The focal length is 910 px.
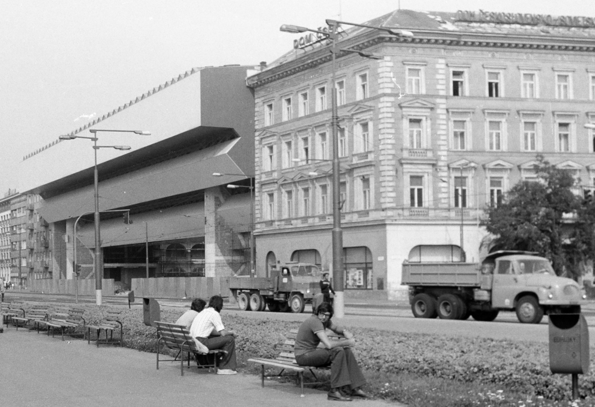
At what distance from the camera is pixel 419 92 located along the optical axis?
57002 mm

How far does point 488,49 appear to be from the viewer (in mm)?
57869

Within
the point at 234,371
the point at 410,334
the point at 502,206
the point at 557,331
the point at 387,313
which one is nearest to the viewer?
the point at 557,331

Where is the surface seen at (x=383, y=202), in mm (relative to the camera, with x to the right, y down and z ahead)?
(5220, -60, 55438)

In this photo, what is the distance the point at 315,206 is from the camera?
6191 cm

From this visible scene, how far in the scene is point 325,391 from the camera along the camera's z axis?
504 inches

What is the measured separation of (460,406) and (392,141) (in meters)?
45.9

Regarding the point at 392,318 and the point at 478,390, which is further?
the point at 392,318

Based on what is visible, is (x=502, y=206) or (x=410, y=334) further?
(x=502, y=206)

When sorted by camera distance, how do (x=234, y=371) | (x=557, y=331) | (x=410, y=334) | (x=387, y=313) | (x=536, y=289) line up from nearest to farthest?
(x=557, y=331) → (x=234, y=371) → (x=410, y=334) → (x=536, y=289) → (x=387, y=313)

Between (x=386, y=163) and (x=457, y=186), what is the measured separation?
15.5ft

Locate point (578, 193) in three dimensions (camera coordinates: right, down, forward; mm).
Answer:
(17203, -592, 56858)

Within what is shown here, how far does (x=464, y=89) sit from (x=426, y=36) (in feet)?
13.6

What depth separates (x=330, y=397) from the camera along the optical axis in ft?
38.9

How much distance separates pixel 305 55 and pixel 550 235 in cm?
2073

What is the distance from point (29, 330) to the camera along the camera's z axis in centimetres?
2598

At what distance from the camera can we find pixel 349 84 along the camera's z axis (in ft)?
195

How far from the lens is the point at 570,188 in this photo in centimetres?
5454

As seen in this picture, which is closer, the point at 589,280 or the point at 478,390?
the point at 478,390

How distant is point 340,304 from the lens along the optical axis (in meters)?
25.4

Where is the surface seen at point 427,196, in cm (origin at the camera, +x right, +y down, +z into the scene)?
(792, -38, 5613)

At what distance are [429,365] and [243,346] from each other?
16.8 ft

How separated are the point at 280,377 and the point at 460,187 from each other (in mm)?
43798
